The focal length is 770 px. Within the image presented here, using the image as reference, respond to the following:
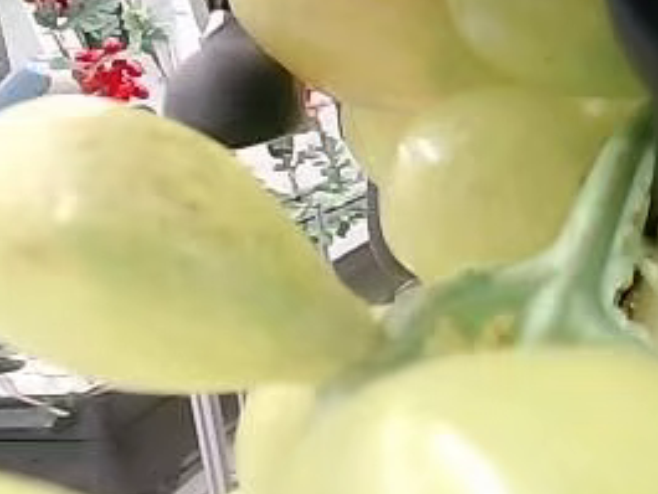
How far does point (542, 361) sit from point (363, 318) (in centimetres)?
1.9

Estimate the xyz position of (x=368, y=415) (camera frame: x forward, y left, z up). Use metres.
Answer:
(0.065, -0.003, -0.014)

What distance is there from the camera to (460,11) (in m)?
0.080

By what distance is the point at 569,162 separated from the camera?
0.078 m

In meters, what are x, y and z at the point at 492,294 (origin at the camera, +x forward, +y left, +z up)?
(0.074, -0.016, -0.005)

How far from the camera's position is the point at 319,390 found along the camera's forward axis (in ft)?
0.239

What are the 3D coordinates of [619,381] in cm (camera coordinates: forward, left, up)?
(6.2, -2.4, -1.1)

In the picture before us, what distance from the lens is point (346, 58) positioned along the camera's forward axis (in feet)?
0.296

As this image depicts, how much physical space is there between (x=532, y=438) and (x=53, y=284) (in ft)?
0.132

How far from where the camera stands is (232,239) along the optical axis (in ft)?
0.234

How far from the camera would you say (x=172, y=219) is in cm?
6.9

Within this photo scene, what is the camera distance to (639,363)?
0.064 metres

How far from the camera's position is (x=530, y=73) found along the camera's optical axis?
3.08 inches

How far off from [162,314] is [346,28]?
0.127 feet

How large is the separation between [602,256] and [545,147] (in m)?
0.014

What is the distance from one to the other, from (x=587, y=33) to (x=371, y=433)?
0.043 metres

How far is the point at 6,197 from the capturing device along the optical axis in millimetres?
68
